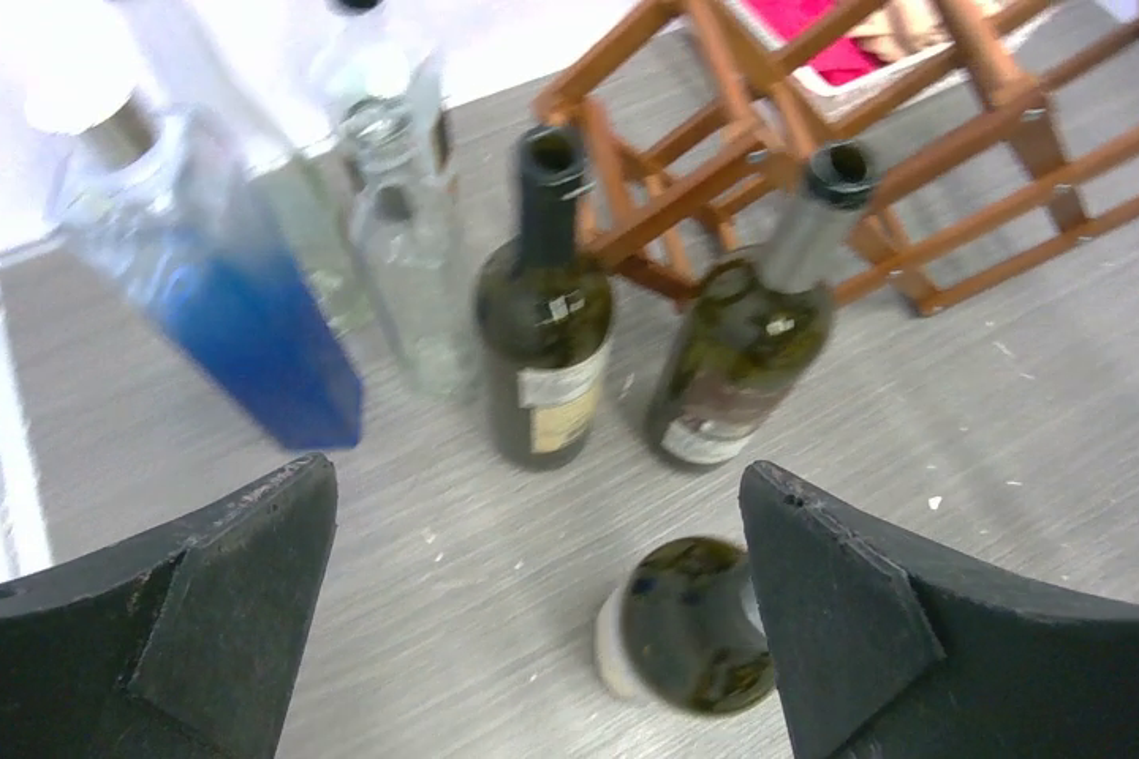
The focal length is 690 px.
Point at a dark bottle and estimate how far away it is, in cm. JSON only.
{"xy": [543, 288], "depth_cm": 31.6}
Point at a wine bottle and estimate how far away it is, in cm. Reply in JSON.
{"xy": [682, 649], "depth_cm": 26.7}
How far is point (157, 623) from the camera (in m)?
0.081
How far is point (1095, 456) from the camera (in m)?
0.516
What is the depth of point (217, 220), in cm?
29.0
